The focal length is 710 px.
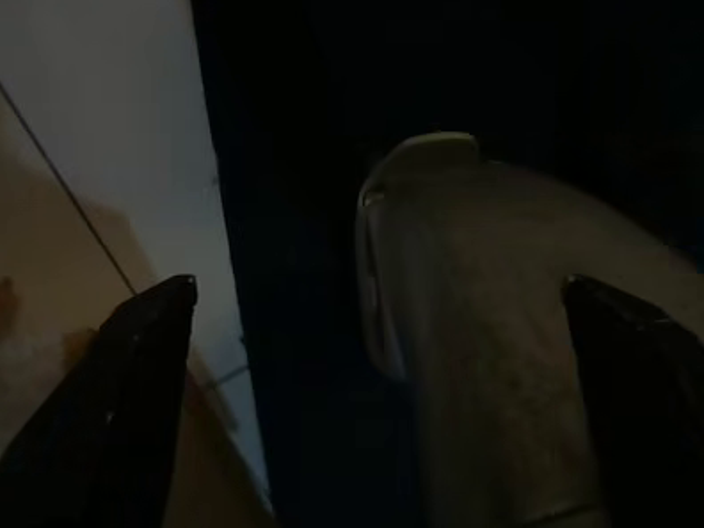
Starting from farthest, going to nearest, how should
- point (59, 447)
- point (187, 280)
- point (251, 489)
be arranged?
point (251, 489)
point (187, 280)
point (59, 447)

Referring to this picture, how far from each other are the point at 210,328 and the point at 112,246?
0.11 meters

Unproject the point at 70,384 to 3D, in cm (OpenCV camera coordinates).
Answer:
(-3.3, 1.4, 8.2)

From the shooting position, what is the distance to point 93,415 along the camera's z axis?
7.7cm

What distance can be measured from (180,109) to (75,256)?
0.464 ft

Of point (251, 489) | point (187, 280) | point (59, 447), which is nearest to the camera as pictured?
point (59, 447)

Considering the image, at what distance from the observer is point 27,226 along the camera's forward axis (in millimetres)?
536

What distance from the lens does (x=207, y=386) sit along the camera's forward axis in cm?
61.8

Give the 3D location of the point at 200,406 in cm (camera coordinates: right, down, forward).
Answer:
(-10.8, 10.0, 50.5)

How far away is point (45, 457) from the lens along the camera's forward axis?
73mm

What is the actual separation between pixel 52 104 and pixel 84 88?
0.03 m

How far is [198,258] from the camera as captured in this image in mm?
577

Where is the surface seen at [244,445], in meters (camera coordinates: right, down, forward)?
(-0.096, 0.161, 0.641)

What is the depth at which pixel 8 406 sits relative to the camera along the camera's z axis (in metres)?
0.34

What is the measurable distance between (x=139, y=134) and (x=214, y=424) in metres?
0.23

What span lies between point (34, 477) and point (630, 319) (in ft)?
0.24

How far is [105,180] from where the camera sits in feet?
1.80

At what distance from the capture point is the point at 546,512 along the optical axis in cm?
11.2

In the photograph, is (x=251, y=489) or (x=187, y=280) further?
(x=251, y=489)

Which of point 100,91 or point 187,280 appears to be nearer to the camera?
point 187,280

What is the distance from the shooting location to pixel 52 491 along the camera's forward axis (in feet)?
0.23

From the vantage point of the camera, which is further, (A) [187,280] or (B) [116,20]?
(B) [116,20]

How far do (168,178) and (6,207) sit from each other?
12.4 centimetres
